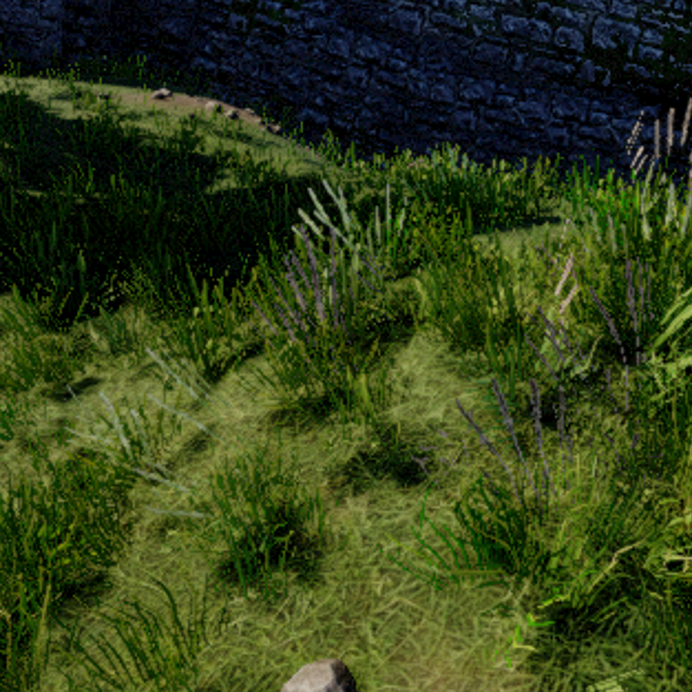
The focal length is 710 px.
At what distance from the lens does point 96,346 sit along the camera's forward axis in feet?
23.1

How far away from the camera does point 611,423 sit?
3718 millimetres

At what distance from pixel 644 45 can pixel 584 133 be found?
2482mm

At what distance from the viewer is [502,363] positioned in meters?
4.60

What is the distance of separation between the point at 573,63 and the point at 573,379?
47.5 feet

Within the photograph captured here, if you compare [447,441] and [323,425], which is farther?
[323,425]

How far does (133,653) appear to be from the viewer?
393 cm

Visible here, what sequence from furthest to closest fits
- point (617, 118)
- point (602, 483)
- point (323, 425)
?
point (617, 118) → point (323, 425) → point (602, 483)

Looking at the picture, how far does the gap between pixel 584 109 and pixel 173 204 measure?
11.0 metres

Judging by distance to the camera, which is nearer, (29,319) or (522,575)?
(522,575)

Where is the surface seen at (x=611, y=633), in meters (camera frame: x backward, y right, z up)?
(-3.35, 1.26, -1.33)

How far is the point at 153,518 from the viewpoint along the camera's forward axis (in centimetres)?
492

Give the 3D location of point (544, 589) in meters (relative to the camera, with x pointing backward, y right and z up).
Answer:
(-3.54, 1.00, -1.18)

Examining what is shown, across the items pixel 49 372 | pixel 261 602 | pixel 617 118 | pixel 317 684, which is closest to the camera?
pixel 317 684

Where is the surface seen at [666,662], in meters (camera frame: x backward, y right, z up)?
(-3.27, 1.49, -1.44)

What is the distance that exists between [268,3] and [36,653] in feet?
57.7

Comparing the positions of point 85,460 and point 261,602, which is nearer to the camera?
point 261,602

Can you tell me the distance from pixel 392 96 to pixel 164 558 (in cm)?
1541

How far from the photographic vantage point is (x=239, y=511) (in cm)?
461

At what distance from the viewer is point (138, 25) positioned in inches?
788

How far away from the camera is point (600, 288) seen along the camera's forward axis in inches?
176

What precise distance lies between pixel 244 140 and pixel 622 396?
1071 centimetres

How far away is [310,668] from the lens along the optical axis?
354 centimetres
